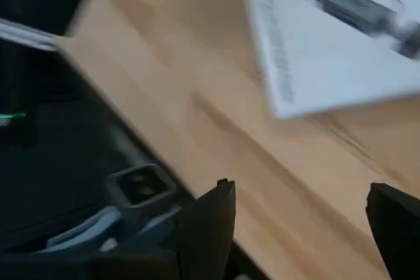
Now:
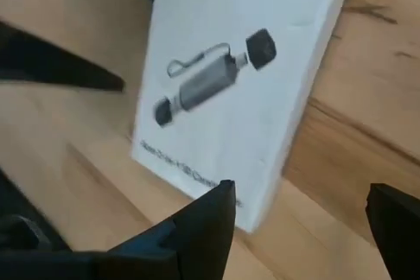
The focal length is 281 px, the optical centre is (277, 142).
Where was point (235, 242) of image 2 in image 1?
[376, 174]
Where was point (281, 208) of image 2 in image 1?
out of view
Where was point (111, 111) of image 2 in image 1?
[239, 56]
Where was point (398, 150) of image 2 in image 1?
out of view
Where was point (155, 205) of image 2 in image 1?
[284, 145]
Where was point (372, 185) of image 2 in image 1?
on the gripper
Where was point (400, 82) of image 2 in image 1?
out of view
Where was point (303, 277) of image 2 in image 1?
out of view
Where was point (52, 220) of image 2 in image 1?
[175, 172]
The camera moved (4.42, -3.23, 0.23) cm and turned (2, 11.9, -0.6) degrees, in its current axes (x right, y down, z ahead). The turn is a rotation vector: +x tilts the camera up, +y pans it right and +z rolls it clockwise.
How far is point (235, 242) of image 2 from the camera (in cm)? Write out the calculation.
Same point in image 1: (376, 174)
Lens distortion: small
With the camera's turn undone = (376, 174) rotated by (-2, -11.9, 0.6) degrees = (314, 183)
Disparity in x = 314 - 235 = 79 px
Pixels from centre = 314 - 277 = 37 px
Depth = (focal length · move right - pixels from centre · move ahead) / disparity = (281 · 4.42 - 37 · 0.23) / 79 = (1242.02 - 8.51) / 79 = 1233.51 / 79 = 15.6 cm
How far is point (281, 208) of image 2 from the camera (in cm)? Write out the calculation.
Same point in image 1: out of view, so can't triangulate
Depth by eye ≈ 13.8 cm
